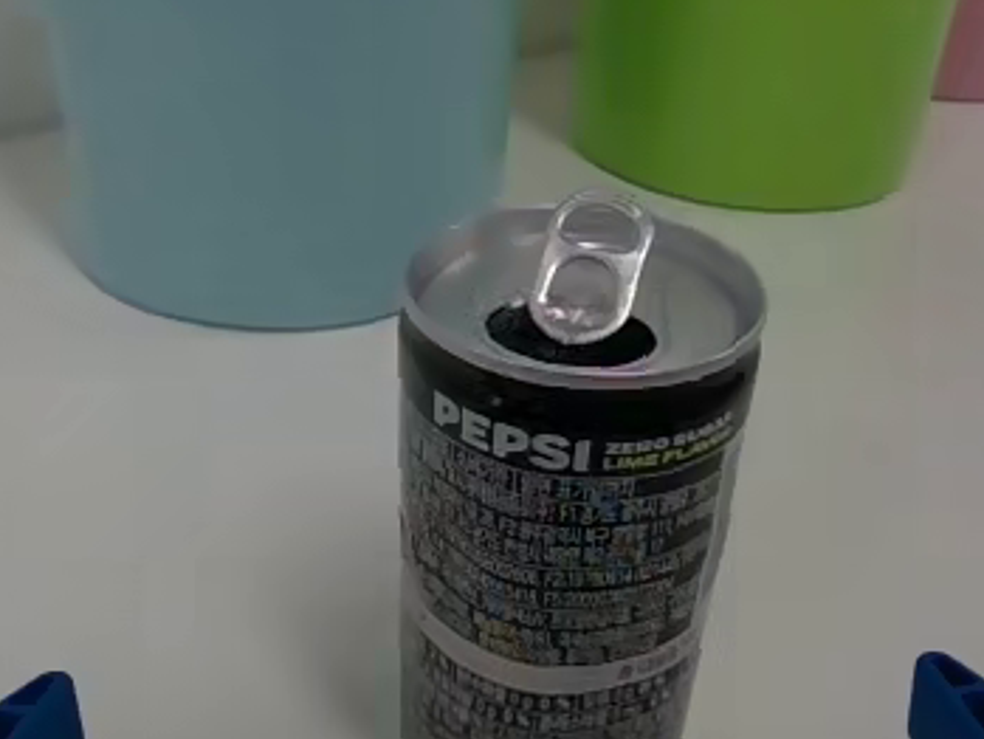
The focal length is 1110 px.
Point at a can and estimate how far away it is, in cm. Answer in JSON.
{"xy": [573, 430], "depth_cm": 14.3}
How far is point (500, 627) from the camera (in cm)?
16.3
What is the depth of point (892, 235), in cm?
42.1
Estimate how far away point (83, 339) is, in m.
0.337
